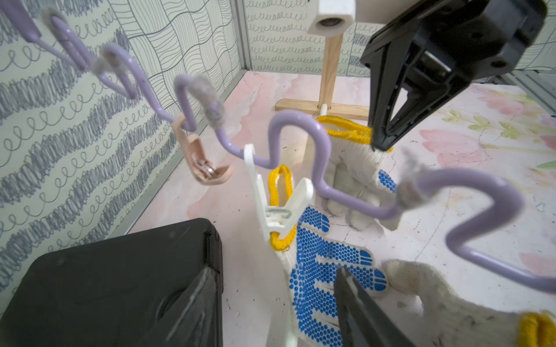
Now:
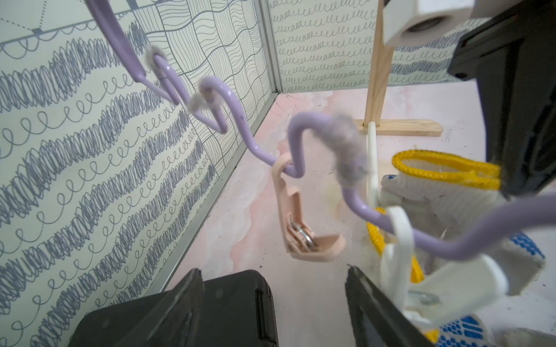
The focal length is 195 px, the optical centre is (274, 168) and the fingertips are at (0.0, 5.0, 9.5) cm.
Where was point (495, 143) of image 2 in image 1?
[371, 114]
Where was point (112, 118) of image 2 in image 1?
[64, 70]
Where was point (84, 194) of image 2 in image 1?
[34, 143]
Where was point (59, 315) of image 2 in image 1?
[10, 256]
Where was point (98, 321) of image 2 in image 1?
[52, 260]
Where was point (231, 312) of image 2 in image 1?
[182, 247]
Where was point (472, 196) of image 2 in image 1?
[356, 149]
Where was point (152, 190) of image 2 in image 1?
[108, 149]
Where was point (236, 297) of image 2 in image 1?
[185, 235]
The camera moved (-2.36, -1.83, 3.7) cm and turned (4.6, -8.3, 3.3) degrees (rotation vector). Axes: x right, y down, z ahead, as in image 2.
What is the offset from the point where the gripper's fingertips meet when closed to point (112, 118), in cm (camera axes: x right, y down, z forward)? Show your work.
Match in image 1: (64, 70)
Lens distortion: small
Without the rotation = (64, 70) rotated by (-4.6, 8.3, -3.3) degrees = (118, 109)
Shift in y = 109 − 118 = -9 px, too small to triangulate
Depth ≈ 22.3 cm
Right of the camera ≈ -18.5 cm
Down from the camera ≈ -5.4 cm
Offset = (right, down, depth) − fingertips = (-18.5, -5.4, 22.3) − (0.0, 5.0, 9.5) = (-18.5, -10.4, 12.8) cm
Between the fingers? no
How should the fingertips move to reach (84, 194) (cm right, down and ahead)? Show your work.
Match in image 1: (34, 143)
Lens distortion: small, but non-square pixels can throw off triangulation
Depth ≈ 20.3 cm
Right of the camera ≈ -19.7 cm
Down from the camera ≈ 2.5 cm
Offset = (right, down, depth) − fingertips = (-19.7, 2.5, 20.3) − (0.0, 5.0, 9.5) = (-19.7, -2.5, 10.8) cm
Between the fingers? no
